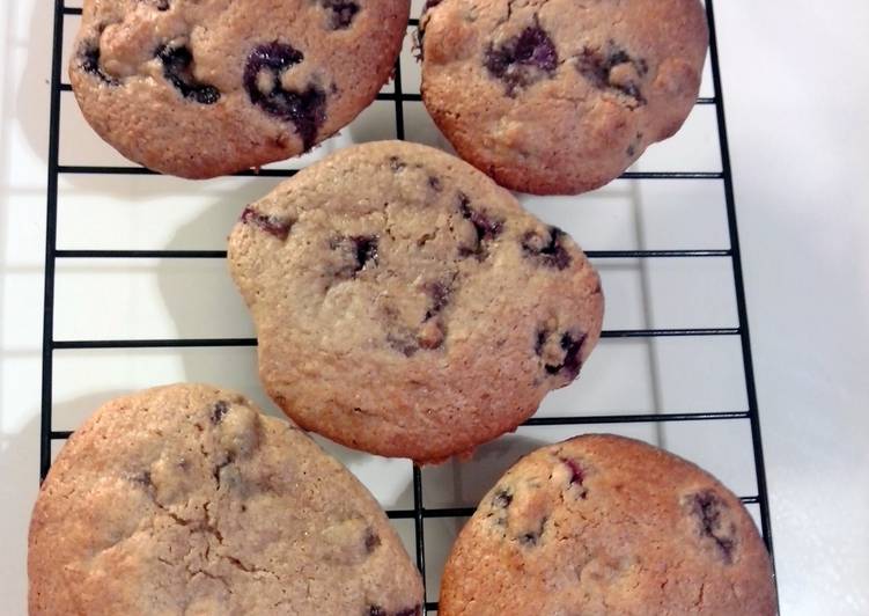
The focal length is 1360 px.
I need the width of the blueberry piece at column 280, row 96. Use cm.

about 1.8 centimetres

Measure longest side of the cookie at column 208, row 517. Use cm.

about 9.3 centimetres

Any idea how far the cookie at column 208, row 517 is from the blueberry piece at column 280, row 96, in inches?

about 4.6 inches

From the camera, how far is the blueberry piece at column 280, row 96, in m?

about 0.374 metres

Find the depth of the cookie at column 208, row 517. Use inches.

about 13.6 inches

